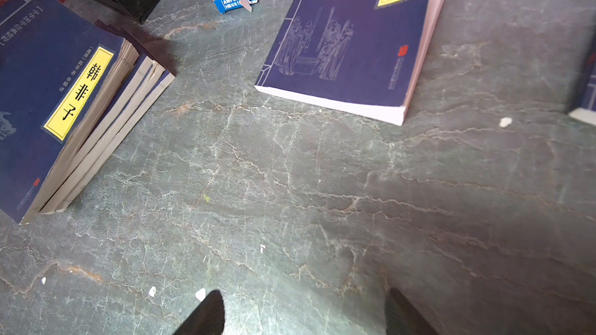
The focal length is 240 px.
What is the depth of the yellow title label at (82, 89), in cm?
22.1
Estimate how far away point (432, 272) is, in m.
0.142
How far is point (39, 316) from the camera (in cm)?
22.9
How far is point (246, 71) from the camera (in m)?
0.235
